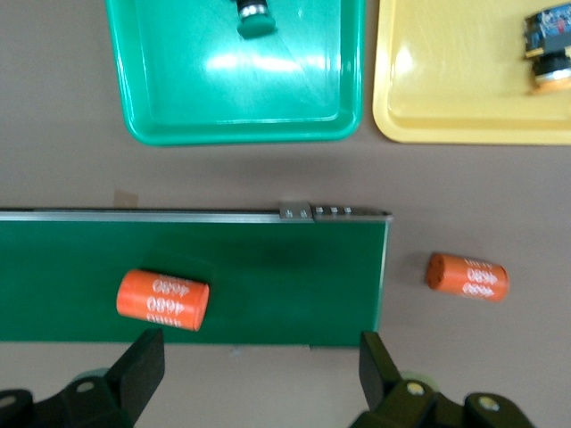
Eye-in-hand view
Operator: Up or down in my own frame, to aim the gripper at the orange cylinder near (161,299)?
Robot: Move the gripper down.
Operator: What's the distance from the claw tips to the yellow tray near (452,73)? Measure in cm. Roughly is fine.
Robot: 35 cm, roughly.
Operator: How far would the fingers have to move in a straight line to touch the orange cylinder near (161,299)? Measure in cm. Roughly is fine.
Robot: The orange cylinder near (161,299) is 22 cm away.
